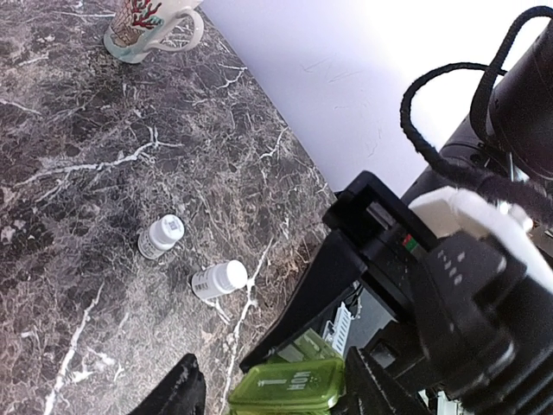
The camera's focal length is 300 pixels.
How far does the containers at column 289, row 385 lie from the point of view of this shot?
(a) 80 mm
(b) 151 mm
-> a
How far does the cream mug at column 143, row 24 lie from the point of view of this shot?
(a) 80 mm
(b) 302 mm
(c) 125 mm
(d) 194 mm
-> b
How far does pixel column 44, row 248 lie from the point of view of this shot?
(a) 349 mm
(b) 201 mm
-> b
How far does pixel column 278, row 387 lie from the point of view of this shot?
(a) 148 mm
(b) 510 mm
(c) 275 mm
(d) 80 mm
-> d
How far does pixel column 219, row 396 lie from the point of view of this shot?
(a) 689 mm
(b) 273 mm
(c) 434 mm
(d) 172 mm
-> b
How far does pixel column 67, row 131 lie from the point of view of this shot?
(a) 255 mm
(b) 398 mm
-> a
